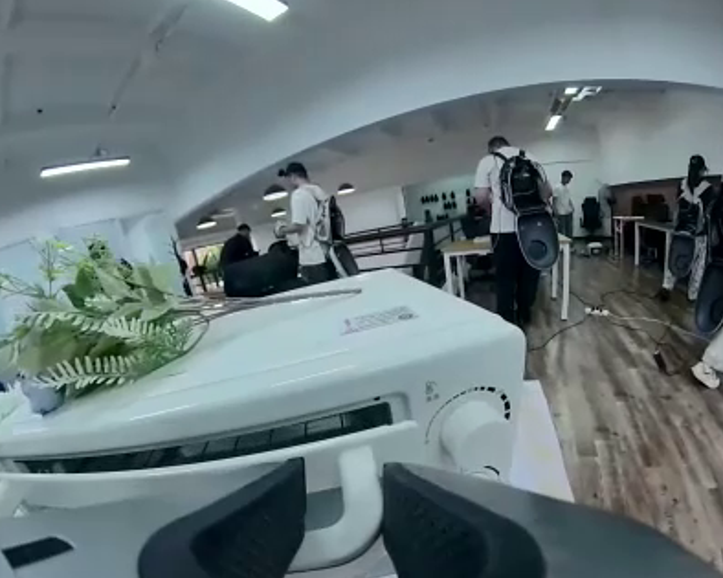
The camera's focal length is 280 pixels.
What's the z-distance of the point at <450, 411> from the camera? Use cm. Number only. 13.3
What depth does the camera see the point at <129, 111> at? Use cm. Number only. 294.4
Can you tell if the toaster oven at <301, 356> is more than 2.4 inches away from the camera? yes
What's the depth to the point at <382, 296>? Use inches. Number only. 8.6
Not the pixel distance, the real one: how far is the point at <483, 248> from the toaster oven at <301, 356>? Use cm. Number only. 291.3
